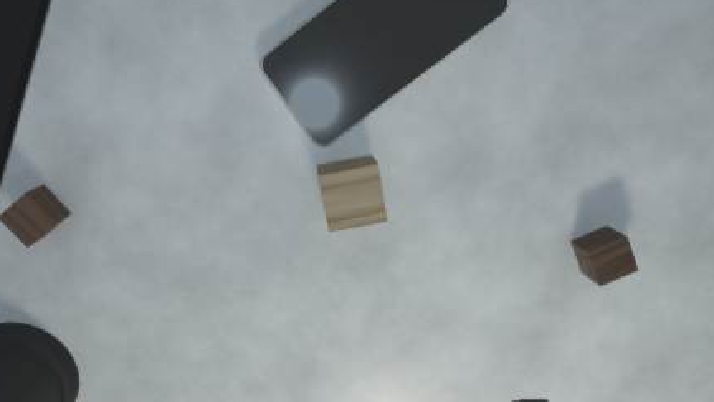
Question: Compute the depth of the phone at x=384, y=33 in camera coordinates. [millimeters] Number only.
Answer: 356

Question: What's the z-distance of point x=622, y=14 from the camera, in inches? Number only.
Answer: 14.9

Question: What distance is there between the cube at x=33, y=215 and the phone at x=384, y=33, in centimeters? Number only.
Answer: 24.9

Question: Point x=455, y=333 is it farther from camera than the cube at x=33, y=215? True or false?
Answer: True

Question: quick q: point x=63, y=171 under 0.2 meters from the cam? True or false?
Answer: False

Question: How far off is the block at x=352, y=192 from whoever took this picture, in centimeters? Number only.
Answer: 34.7

